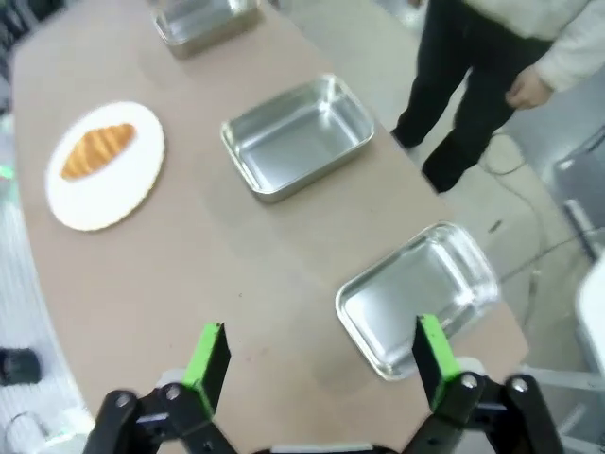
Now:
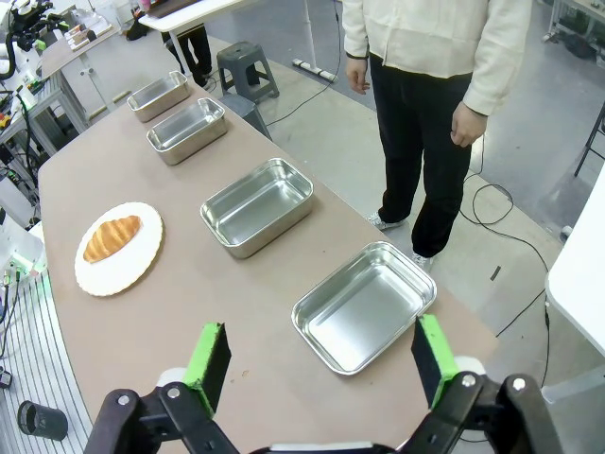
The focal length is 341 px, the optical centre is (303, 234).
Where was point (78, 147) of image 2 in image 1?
[65, 24]
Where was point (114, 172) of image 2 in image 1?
[106, 60]
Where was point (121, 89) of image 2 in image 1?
out of view
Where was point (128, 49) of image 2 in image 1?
out of view
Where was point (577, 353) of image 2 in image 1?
[551, 328]
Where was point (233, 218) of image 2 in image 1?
[260, 143]
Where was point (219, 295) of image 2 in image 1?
[236, 247]
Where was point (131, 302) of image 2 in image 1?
[120, 240]
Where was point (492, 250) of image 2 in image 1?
[495, 202]
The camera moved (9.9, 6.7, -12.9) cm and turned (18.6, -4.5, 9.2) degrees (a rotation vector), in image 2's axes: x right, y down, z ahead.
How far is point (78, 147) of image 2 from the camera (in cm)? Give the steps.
Same point in image 1: (65, 24)
Lens distortion: too large to triangulate
Depth by eye ≈ 90.3 cm
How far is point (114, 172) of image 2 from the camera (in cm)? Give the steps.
Same point in image 1: (106, 60)
Lens distortion: too large to triangulate
Depth by eye ≈ 78.2 cm
